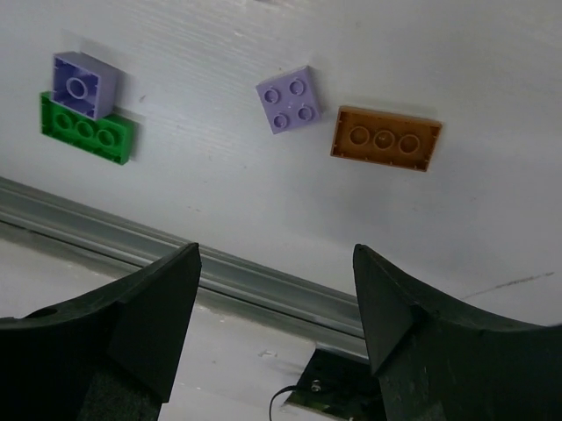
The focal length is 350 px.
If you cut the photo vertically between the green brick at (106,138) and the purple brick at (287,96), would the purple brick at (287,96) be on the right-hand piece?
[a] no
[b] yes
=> b
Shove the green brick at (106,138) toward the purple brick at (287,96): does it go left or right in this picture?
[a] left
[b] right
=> b
